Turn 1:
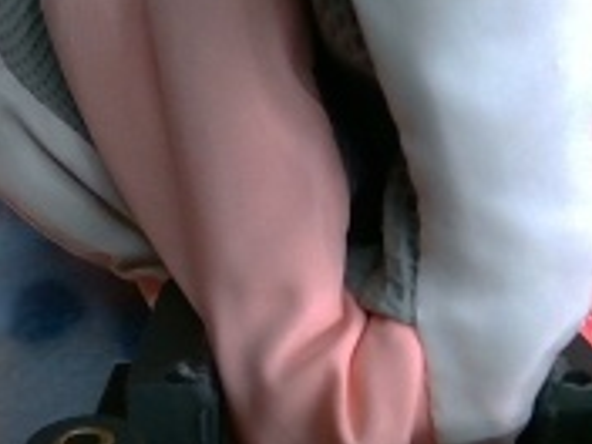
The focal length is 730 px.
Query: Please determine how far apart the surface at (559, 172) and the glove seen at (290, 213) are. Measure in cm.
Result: approximately 2.6 centimeters
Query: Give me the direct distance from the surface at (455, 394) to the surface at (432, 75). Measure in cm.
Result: approximately 3.2 centimeters
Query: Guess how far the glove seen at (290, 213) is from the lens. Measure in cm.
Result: approximately 7.4 centimeters
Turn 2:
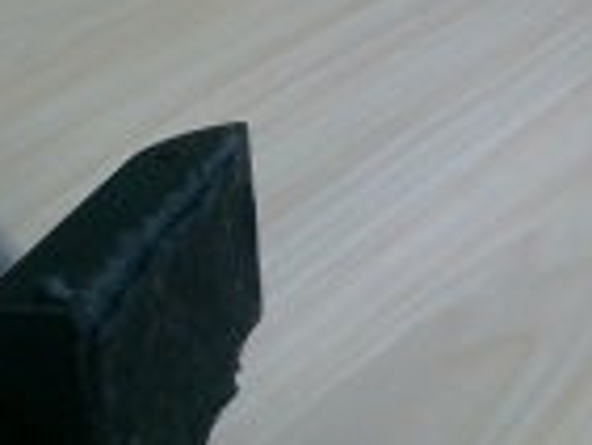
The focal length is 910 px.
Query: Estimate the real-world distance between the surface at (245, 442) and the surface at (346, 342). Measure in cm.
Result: approximately 3.8 centimeters
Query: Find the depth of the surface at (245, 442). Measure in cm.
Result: approximately 25.8 centimeters
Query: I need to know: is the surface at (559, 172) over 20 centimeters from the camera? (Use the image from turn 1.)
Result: no
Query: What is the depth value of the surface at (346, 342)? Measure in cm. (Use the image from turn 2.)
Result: approximately 27.2 centimeters
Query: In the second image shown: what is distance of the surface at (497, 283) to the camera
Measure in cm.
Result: approximately 28.0 centimeters
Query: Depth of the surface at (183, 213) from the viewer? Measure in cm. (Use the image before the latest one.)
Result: approximately 7.9 centimeters
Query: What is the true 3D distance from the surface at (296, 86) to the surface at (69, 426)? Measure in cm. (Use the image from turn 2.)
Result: approximately 25.7 centimeters
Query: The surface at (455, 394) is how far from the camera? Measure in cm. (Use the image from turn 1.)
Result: approximately 7.4 centimeters
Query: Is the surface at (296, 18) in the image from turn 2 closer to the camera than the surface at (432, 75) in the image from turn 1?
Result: no
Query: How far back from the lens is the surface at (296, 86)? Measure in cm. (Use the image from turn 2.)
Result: approximately 32.1 centimeters
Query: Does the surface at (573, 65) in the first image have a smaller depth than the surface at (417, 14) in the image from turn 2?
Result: yes
